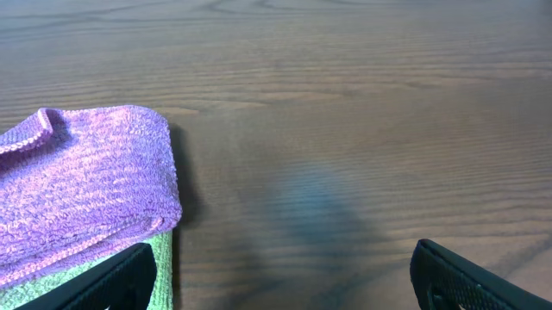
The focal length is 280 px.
From the hand's current position, the green cloth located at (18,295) is to the left.
In the gripper's forward direction, the gap from the tips to the green cloth measures 0.039 m.
Pointing the TCP at the green cloth means moving it in the image down.
